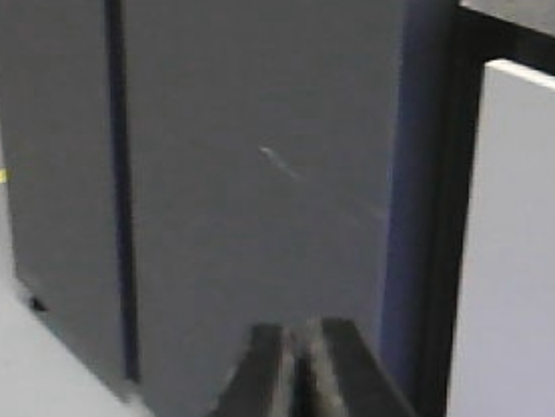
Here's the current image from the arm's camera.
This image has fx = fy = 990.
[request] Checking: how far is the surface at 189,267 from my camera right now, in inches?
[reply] 49.2
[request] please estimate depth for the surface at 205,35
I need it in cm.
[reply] 106.6
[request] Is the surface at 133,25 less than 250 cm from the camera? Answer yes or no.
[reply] Yes
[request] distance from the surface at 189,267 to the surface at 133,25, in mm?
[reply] 308
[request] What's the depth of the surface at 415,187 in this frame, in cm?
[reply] 88.4
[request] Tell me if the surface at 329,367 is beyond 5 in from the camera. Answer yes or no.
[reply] No
